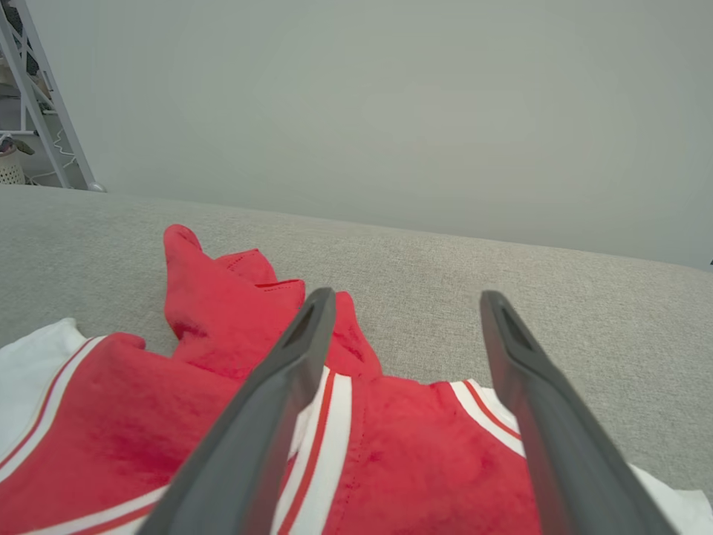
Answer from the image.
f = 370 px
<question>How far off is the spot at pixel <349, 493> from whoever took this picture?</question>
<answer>13.6 cm</answer>
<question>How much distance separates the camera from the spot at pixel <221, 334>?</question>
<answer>19.6 cm</answer>
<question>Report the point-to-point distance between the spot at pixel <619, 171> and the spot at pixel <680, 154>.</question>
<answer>7.4 cm</answer>
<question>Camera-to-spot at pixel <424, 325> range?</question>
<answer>26.0 cm</answer>
